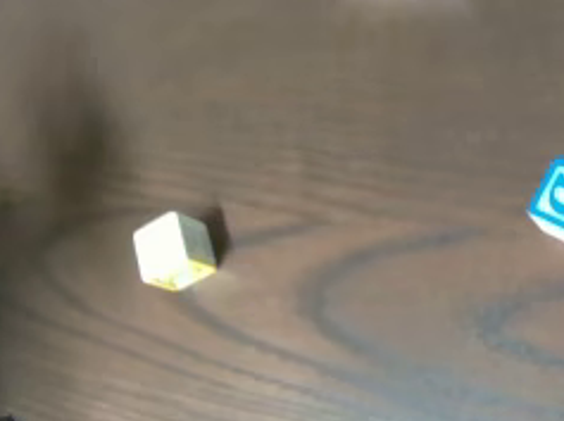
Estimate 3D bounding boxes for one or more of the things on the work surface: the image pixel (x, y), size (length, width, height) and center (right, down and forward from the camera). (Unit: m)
- small letter cube: [174, 250], [0.035, 0.034, 0.030], [-0.057, 0.025, 0.448] m

